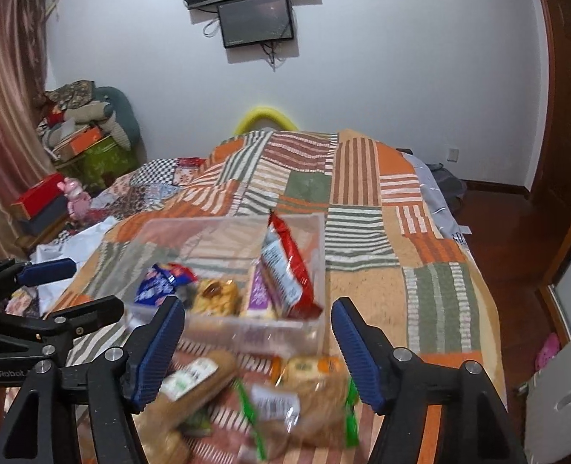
which of the long brown bun at (195,381) and the quilt at (366,227) does the camera see from farther away
the quilt

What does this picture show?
A black gripper reaches over a bed with a patchwork cover, where a clear bin holds some packaged items and more packages lie in front of it.

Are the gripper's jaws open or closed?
Open

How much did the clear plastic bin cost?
Can't tell from the photo

